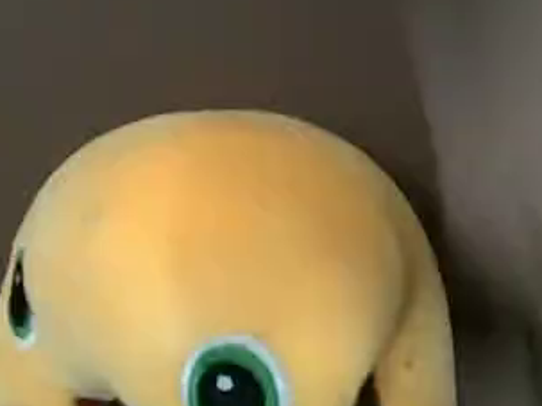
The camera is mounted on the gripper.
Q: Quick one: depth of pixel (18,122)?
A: The depth is 18.7 cm.
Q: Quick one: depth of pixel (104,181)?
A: The depth is 13.8 cm.
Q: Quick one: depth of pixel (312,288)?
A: The depth is 12.8 cm.
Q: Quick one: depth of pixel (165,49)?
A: The depth is 17.4 cm.
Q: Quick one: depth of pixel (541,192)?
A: The depth is 17.2 cm.
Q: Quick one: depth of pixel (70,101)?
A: The depth is 18.3 cm.
